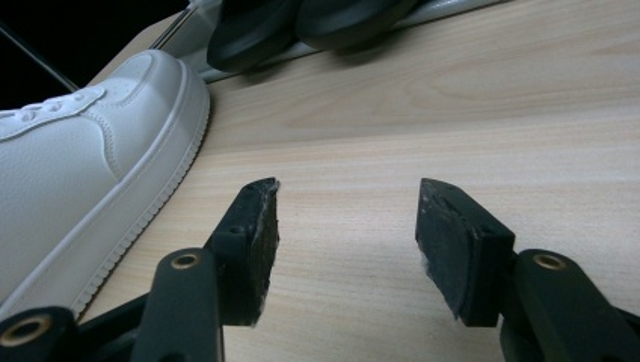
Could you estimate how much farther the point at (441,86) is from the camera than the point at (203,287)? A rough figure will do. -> 11 cm
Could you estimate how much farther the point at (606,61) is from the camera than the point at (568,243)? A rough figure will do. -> 3 cm
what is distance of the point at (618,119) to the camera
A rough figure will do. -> 12 cm
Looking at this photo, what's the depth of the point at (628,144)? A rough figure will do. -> 11 cm
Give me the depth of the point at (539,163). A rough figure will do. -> 12 cm
